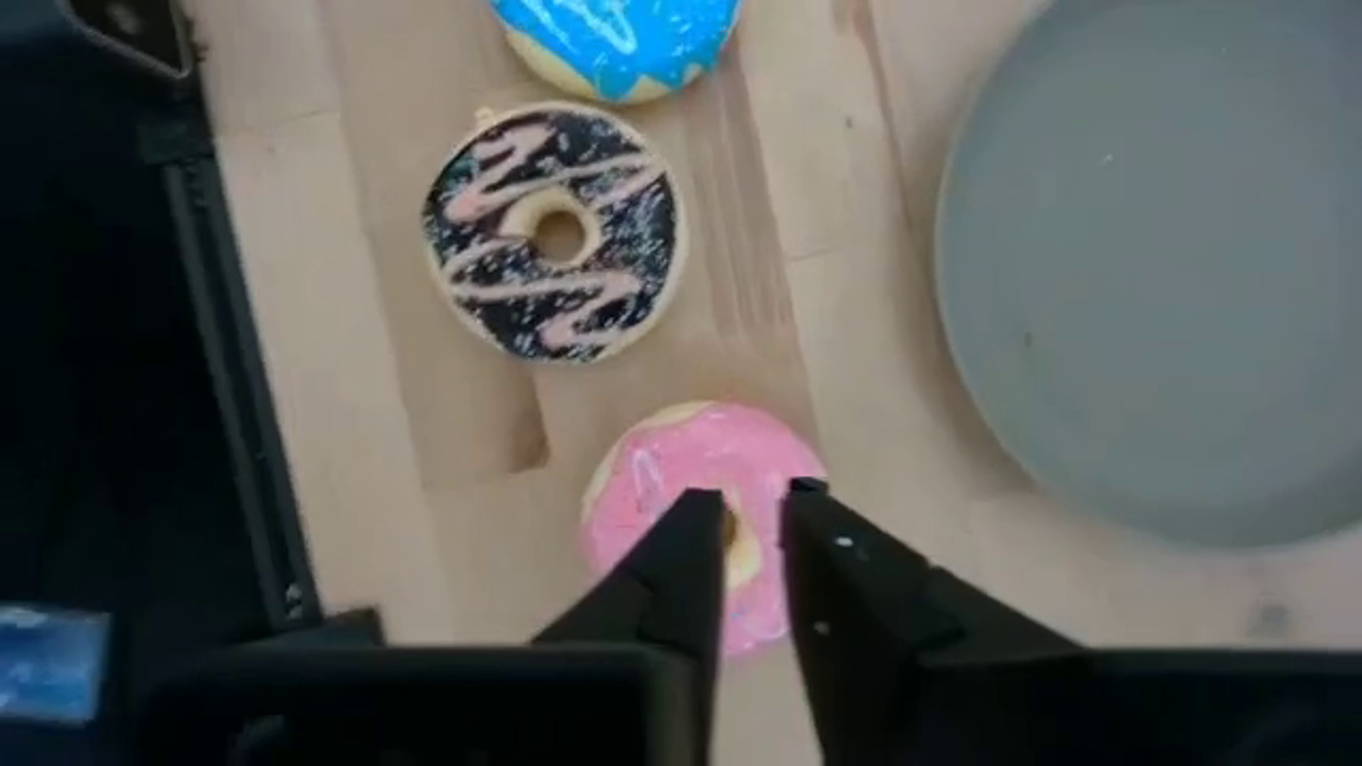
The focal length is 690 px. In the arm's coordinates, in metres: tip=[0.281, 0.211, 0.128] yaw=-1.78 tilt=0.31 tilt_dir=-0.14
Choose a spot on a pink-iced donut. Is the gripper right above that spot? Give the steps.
Pink-iced donut: at (711, 445)
Where the gripper would land: (726, 428)
Gap right in the picture ≈ -0.005 m
Gap up in the picture ≈ -0.005 m
Picture right, in the arm's axes = (cos(yaw), sin(yaw)) = (cos(-1.78), sin(-1.78)) = (-0.208, -0.978)
Picture up, in the arm's axes = (-sin(yaw), cos(yaw)) = (0.978, -0.208)
Move = gap right × picture right + gap up × picture up = -0.005 × (-0.208, -0.978) + (-0.005) × (0.978, -0.208) = (-0.004, 0.006) m
Goal = tip + move = (0.281, 0.211) + (-0.004, 0.006) = (0.277, 0.217) m
Distance to move = √((-0.004)² + 0.006²) = 0.007 m
Lined up (within 0.02 m)? 0.007 < 0.02, so yes
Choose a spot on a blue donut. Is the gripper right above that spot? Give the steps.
Blue donut: at (635, 43)
Where the gripper would land: (726, 428)
Gap right in the picture ≈ -0.028 m
Gap up in the picture ≈ 0.118 m
Picture right, in the arm's axes = (cos(yaw), sin(yaw)) = (cos(-1.78), sin(-1.78)) = (-0.208, -0.978)
Picture up, in the arm's axes = (-sin(yaw), cos(yaw)) = (0.978, -0.208)
Move = gap right × picture right + gap up × picture up = -0.028 × (-0.208, -0.978) + 0.118 × (0.978, -0.208) = (0.121, 0.003) m
Goal = tip + move = (0.281, 0.211) + (0.121, 0.003) = (0.402, 0.214) m
Distance to move = √(0.121² + 0.003²) = 0.121 m
Lined up (within 0.02 m)? 0.121 ≥ 0.02, so no
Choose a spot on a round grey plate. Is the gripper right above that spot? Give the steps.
Round grey plate: at (1152, 213)
Where the gripper would land: (726, 428)
Gap right in the picture ≈ 0.147 m
Gap up in the picture ≈ 0.072 m
Picture right, in the arm's axes = (cos(yaw), sin(yaw)) = (cos(-1.78), sin(-1.78)) = (-0.208, -0.978)
Picture up, in the arm's axes = (-sin(yaw), cos(yaw)) = (0.978, -0.208)
Move = gap right × picture right + gap up × picture up = 0.147 × (-0.208, -0.978) + 0.072 × (0.978, -0.208) = (0.040, -0.159) m
Goal = tip + move = (0.281, 0.211) + (0.040, -0.159) = (0.321, 0.052) m
Distance to move = √(0.040² + (-0.159)²) = 0.164 m
Lined up (within 0.02 m)? 0.164 ≥ 0.02, so no
